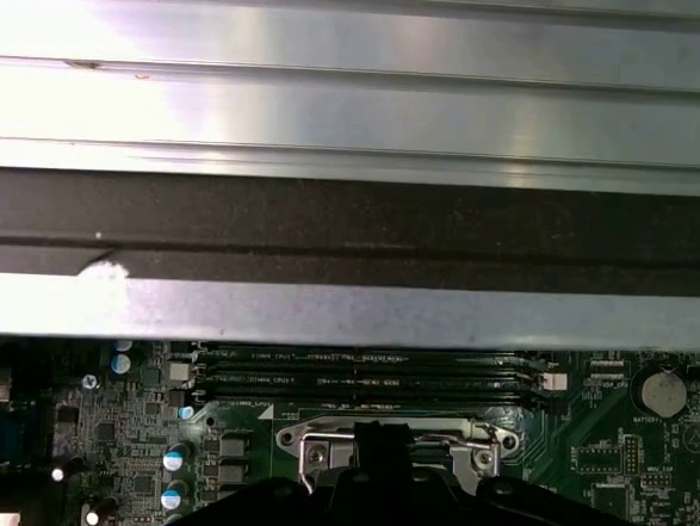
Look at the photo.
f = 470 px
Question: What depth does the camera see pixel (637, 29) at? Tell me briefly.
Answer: Pixel (637, 29) lies at roughly 24.0 cm from the camera.

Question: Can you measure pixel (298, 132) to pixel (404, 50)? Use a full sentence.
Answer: The real-world distance between pixel (298, 132) and pixel (404, 50) is approximately 6.8 cm.

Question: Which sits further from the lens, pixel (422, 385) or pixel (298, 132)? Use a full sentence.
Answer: Of pixel (298, 132) and pixel (422, 385), the camera is farther from pixel (298, 132).

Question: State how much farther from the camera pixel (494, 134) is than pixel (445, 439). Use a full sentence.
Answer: The distance from the camera to pixel (494, 134) minus the distance to pixel (445, 439) comes out to 4.4 cm.

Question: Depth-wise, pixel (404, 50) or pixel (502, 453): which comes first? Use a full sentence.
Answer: Between pixel (502, 453) and pixel (404, 50), the nearer to the camera turns out to be pixel (502, 453).

